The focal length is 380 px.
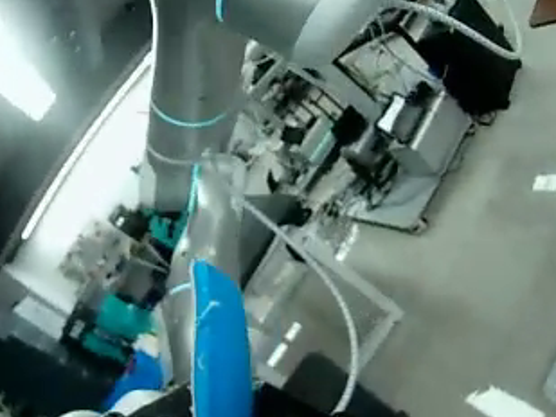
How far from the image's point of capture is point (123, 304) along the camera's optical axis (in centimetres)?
192.2

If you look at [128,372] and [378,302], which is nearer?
[128,372]

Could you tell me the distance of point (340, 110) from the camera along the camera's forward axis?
3207mm

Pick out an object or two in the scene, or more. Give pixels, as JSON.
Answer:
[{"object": "insole", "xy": [216, 401]}]

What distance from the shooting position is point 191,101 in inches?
14.16

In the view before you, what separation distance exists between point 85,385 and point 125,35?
395.7cm

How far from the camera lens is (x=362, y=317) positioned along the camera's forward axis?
5.541 ft

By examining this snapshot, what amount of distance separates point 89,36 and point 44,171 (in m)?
1.832

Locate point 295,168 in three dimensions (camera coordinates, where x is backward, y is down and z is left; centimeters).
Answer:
(-347.9, -37.1, -16.8)

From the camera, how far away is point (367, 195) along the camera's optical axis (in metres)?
2.224

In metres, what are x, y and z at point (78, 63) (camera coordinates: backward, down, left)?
(-3.504, -1.636, 2.089)

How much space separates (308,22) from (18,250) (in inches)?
203.28

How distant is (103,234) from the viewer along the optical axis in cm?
445.0

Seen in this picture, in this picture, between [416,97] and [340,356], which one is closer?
[340,356]

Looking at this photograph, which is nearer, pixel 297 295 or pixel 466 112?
pixel 466 112

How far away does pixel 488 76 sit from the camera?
1.680 metres

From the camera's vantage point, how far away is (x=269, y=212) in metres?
1.432

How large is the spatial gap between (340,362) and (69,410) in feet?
4.448
